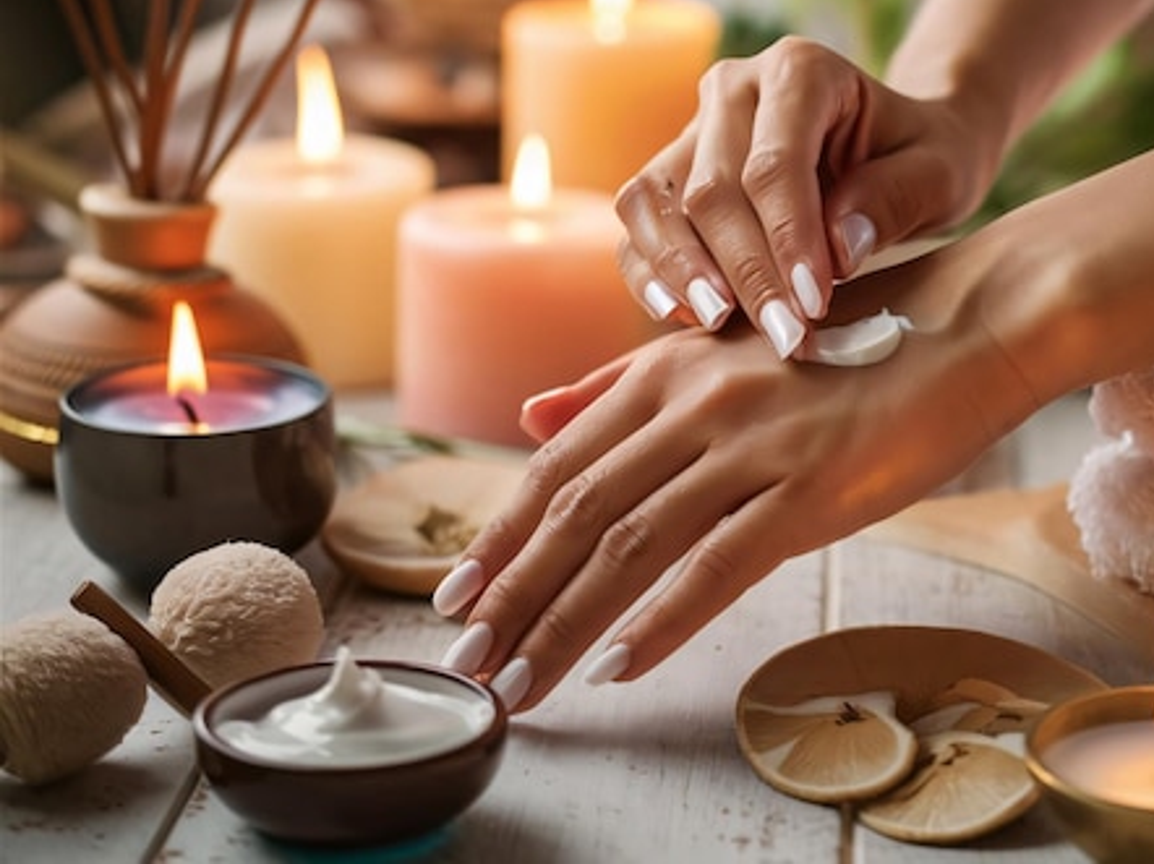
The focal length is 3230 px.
**Question:** Measure longest side of the candle in dark bowl at (194, 463). In centimeters, please. Round it.
**Answer:** Probably 9cm.

**Question:** With the gripper opened to 3.7cm, will the lit candle at (322, 228) fit between the fingers?
**Answer:** Nope.

**Question:** Give me the range from the camera to the pink wax candle at (507, 301). In centimeters, please. Round it.
**Answer:** About 116cm from the camera.

**Question:** Give your best guess for how wide the pink wax candle at (507, 301) is. In centimeters, please. Round it.
**Answer:** Around 9cm across.

**Question:** Looking at this picture, how long is the dark ceramic bowl at (338, 784) (centimeters)? Round it.
**Answer:** It measures roughly 8cm.

